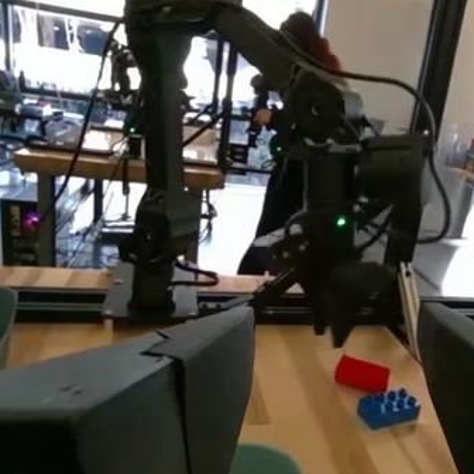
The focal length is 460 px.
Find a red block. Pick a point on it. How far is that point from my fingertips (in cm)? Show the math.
Where the fingertips would meet: at (336, 325), depth: about 11.0 cm
Red block: at (360, 374), depth: about 55.4 cm
Ahead = object depth - fingertip depth = 55.4 - 11.0 = 44.4 cm
Right of the fingertips: about 7.0 cm
Down from the fingertips: about 13.7 cm
Total distance = sqrt(ahead^2 + right^2 + down^2) = sqrt(44.4^2 + 7.0^2 + 13.7^2) = 47.0 cm
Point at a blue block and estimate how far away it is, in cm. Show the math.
Location: (391, 408)
Edge pixels: (358, 415), (418, 401)
Size in the image = sqrt((418 - 358)^2 + (415 - 401)^2) = 62 px
Actual size: about 6.9 cm
Distance = focal length * actual size / size in the image = 460 * 6.9 / 62 = 51.2 cm
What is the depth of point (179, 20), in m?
0.514
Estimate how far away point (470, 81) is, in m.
3.996
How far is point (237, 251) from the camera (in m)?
2.987
